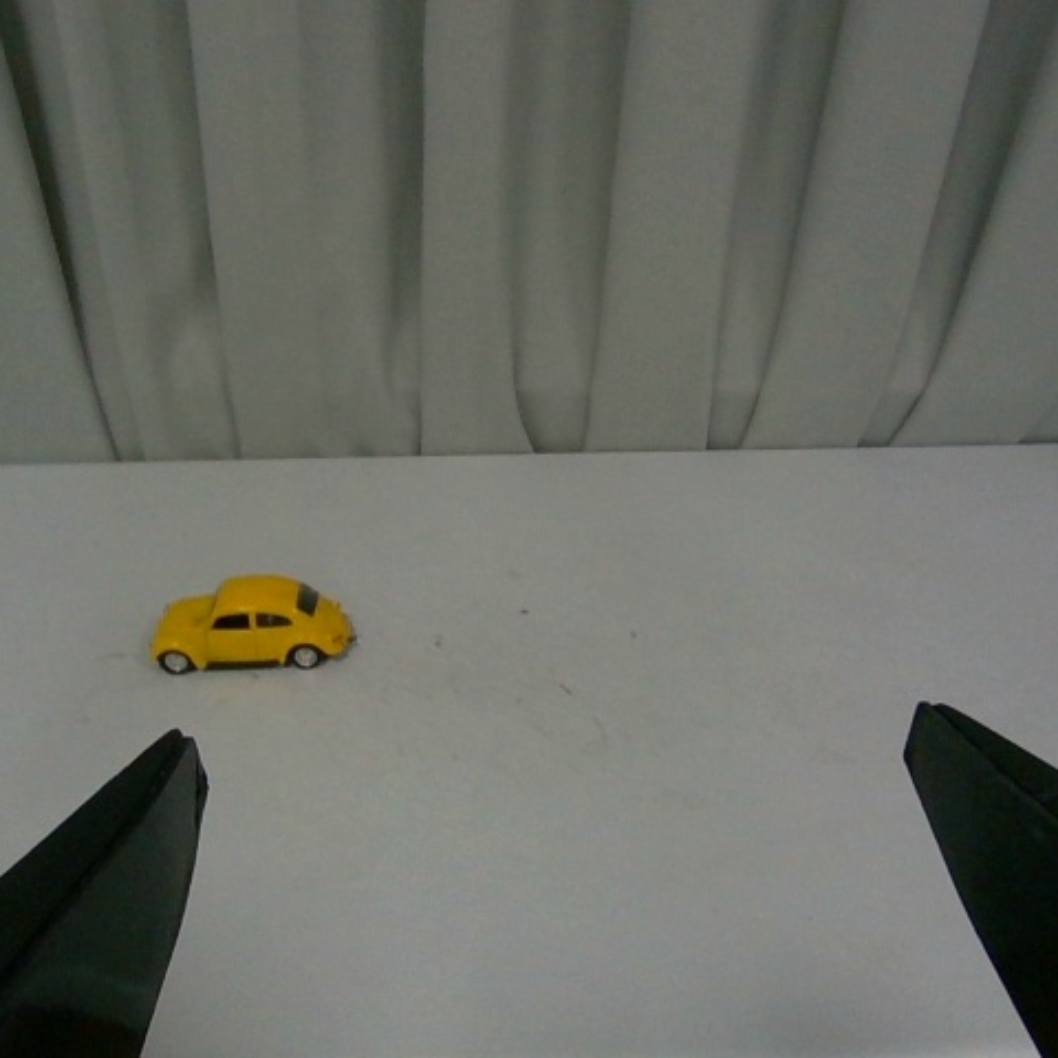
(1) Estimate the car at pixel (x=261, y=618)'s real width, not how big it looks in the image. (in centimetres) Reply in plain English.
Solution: In reality, the car at pixel (x=261, y=618) is 4.9 centimeters wide.
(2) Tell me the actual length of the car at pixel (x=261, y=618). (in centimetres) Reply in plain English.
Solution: The longest measurement of the car at pixel (x=261, y=618) is around 10.5 centimeters.
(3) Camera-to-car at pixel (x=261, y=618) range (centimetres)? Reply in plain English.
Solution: The camera is separated from the car at pixel (x=261, y=618) by 47.5 centimeters.
